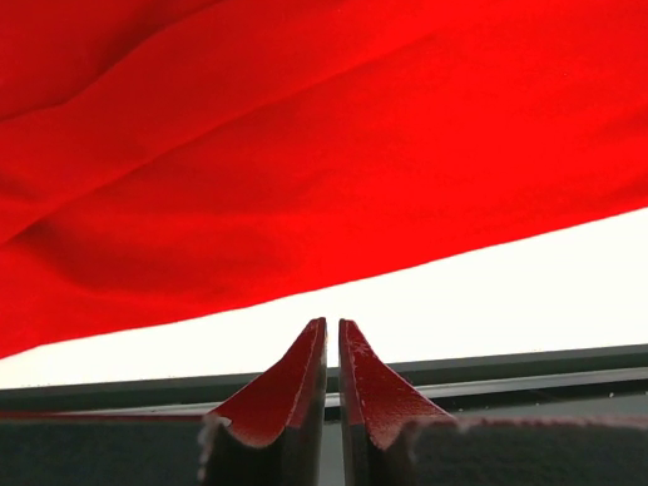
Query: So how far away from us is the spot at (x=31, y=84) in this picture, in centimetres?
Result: Approximately 15.2 centimetres.
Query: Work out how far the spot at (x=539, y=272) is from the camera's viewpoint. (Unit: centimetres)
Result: Looks like 21.8 centimetres.
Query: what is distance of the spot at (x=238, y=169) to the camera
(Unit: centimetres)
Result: Roughly 17.4 centimetres from the viewpoint.
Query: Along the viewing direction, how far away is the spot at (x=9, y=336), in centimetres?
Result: 19.7 centimetres from the camera.
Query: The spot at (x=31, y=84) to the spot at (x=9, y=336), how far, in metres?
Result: That's roughly 0.102 metres.
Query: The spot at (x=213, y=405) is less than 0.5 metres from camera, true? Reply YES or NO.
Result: YES
